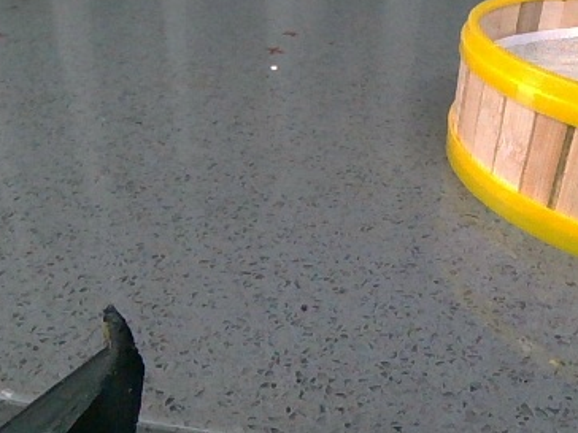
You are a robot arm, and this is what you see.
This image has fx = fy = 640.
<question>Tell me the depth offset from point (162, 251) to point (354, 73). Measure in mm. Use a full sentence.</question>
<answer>Point (354, 73) is more remote from the camera than point (162, 251) by 186 mm.</answer>
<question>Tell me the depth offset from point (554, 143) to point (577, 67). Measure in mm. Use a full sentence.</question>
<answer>Point (577, 67) is more remote from the camera than point (554, 143) by 129 mm.</answer>
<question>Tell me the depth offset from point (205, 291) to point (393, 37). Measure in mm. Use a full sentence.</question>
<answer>Point (393, 37) is more remote from the camera than point (205, 291) by 290 mm.</answer>
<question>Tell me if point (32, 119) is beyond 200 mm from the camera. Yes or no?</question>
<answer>Yes.</answer>
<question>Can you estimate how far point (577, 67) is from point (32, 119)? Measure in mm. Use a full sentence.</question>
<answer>The segment joining point (32, 119) and point (577, 67) has a length of 315 mm.</answer>
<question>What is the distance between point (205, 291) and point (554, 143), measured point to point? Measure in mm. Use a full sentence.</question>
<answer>The direct distance between point (205, 291) and point (554, 143) works out to 143 mm.</answer>
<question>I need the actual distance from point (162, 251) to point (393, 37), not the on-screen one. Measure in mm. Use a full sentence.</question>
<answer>The Euclidean distance from point (162, 251) to point (393, 37) measures 341 mm.</answer>
